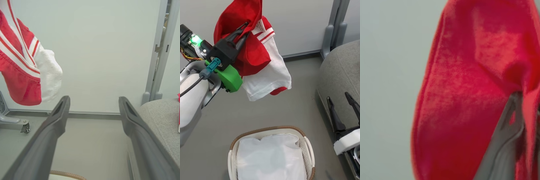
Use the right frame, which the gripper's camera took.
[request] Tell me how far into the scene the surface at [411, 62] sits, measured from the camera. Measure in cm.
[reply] 57.1 centimeters
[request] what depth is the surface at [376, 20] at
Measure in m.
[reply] 0.553 meters
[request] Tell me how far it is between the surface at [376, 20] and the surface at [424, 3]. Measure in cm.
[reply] 11.9 centimeters
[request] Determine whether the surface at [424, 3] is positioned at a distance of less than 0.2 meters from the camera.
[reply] no
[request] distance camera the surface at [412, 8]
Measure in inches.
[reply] 22.5 inches
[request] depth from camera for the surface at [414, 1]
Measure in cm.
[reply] 57.2 centimeters
